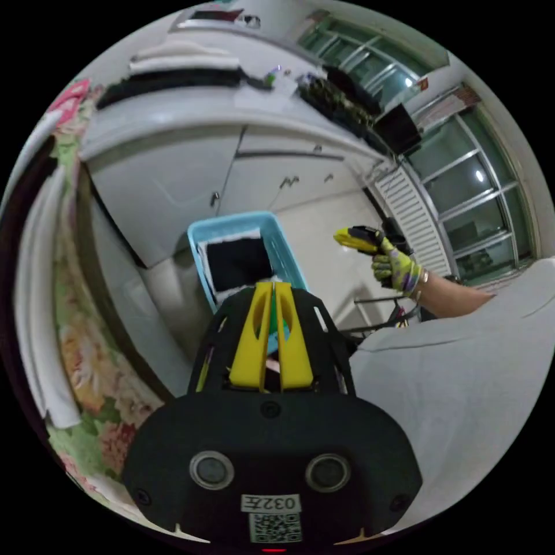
which is deeper the surface at (396, 191) or the surface at (161, 251)

The surface at (396, 191)

What distance separates the surface at (324, 201) from the surface at (213, 383)?

About 172.4 centimeters

Which one is more in the foreground, the surface at (324, 201) or the surface at (215, 247)?

The surface at (215, 247)

Along the viewing direction, how far away is the surface at (244, 266)?

About 74.4 centimeters

